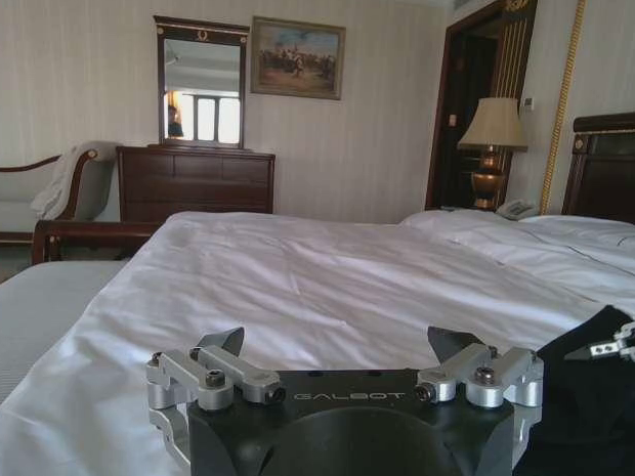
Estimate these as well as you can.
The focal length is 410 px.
(1) Say the depth of the spot at pixel (586,102). Answer in meters. Digits only.
Solution: 2.22
(2) From the camera, how far is the spot at pixel (306,330)? Answer in meters. Digits only.
Solution: 0.67
(3) If I'm looking through this camera, how far away is the spot at pixel (126,210)? Answer in meters. Digits only.
Solution: 2.99
(4) Tell me if the spot at pixel (207,139) is farther away than the spot at pixel (528,77). True or false?
Solution: true
